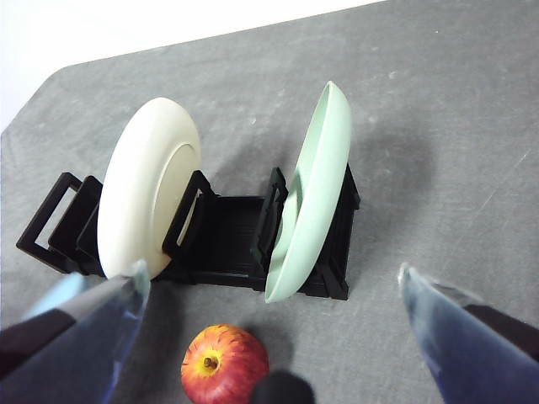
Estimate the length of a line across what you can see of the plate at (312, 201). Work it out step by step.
True size ≈ 16.3 cm
Opposite edges: (285, 298), (341, 91)
Apparent size = sqrt((341 - 285)^2 + (298 - 91)^2) = 214 px
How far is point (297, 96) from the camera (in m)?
0.592
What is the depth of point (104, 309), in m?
0.100
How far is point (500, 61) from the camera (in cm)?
48.3
